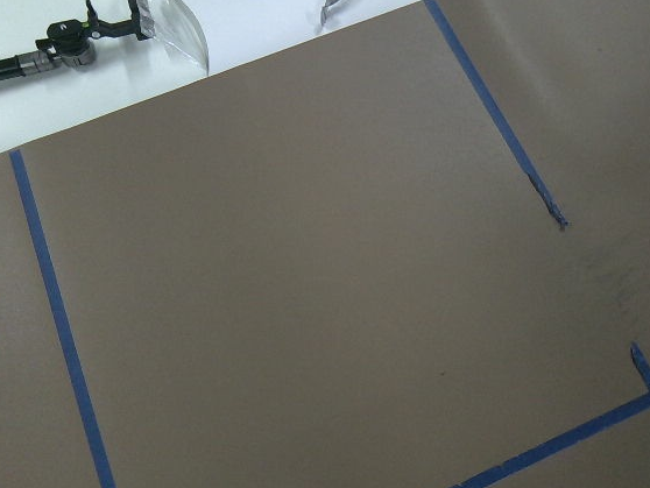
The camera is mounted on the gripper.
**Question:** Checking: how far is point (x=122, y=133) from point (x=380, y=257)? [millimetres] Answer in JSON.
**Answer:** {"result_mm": 250}

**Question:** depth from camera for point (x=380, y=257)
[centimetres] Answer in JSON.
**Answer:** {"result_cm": 44.2}

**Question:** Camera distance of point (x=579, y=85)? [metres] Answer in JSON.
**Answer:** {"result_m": 0.486}

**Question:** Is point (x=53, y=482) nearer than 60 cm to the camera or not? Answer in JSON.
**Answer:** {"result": true}

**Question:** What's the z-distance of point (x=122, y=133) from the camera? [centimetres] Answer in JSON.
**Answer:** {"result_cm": 48.3}

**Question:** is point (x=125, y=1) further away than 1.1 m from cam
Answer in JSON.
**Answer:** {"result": false}

